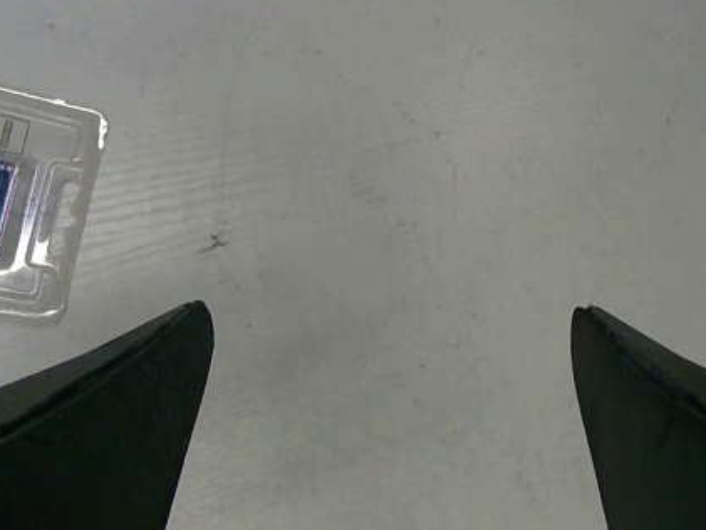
The surface at (579, 198) has a depth from the camera of 40.4 cm.
The surface at (485, 83) has a depth from the camera of 38.3 cm.
The surface at (252, 166) has a depth from the camera of 34.2 cm.
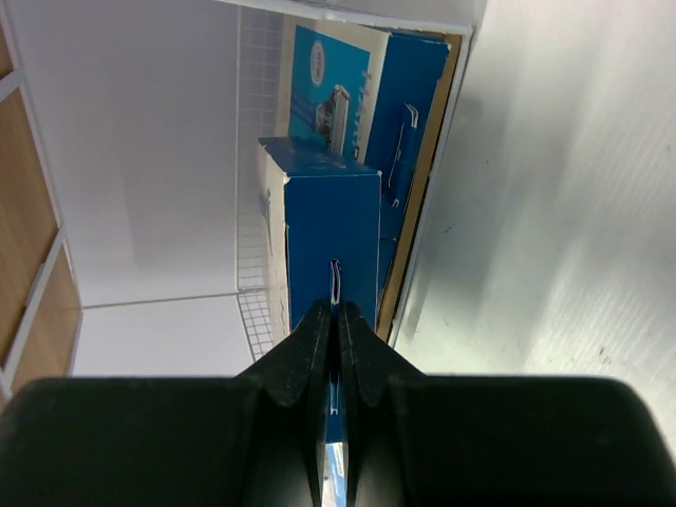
The surface at (529, 27) has a depth from the camera of 17.6 cm.
The surface at (624, 275) has a depth from the camera of 14.7 cm.
The surface at (398, 63) has a depth from the camera of 19.8 cm.
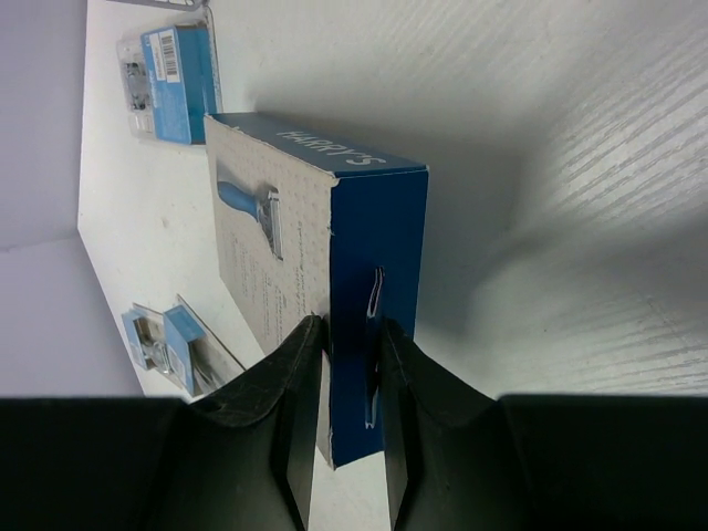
The surface at (690, 388) has a depth from the camera of 13.5 cm.
The surface at (268, 179) has a depth from the camera of 16.7 cm.
The surface at (113, 320) has a depth from the camera of 88.8 cm.
